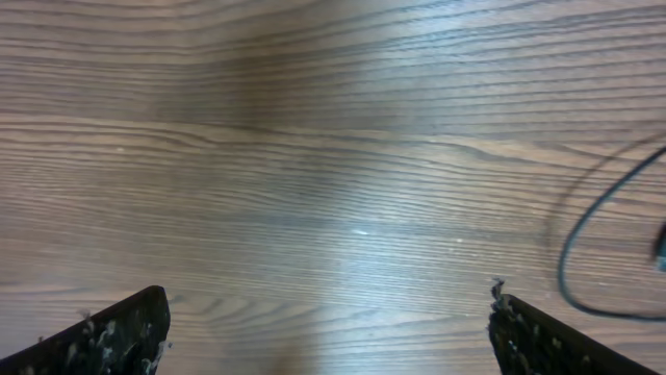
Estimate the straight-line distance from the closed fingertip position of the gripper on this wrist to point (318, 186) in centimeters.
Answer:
16.9

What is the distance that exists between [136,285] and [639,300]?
0.445m

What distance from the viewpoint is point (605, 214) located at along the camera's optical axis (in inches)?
10.08

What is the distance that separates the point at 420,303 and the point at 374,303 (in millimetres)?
42

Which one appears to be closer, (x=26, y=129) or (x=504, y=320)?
(x=504, y=320)

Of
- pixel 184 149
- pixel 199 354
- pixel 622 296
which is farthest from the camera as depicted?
pixel 199 354

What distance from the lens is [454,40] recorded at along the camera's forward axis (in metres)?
0.214

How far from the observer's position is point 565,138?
23.5 cm

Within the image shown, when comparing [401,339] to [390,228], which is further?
[401,339]

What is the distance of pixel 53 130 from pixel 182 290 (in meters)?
0.166

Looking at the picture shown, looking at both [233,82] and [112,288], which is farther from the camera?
[112,288]

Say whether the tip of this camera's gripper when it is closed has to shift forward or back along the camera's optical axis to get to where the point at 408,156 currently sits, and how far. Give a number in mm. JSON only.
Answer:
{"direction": "forward", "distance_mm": 151}

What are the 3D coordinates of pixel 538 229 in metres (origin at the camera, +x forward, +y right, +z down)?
(0.265, 0.161, 0.033)

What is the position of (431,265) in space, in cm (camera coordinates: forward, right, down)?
(28.4, 8.1, 6.5)

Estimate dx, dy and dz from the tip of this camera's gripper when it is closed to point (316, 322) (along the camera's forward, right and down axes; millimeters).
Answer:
(222, -16, 93)

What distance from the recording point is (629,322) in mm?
297

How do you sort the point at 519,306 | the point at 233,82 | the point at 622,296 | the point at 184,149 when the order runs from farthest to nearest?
the point at 622,296 > the point at 184,149 > the point at 233,82 > the point at 519,306

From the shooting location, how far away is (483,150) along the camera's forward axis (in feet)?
0.792

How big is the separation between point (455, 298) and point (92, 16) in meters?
0.348

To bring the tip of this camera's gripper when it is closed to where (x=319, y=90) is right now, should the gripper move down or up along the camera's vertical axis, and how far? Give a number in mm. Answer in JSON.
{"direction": "up", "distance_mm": 100}

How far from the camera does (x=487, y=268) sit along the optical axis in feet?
0.926

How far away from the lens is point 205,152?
25.4cm

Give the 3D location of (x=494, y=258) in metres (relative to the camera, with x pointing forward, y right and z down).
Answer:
(0.278, 0.132, 0.059)

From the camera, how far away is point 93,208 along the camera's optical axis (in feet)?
0.916

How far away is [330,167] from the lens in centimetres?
25.3

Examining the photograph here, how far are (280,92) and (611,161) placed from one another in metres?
0.240

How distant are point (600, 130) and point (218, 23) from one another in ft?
0.881
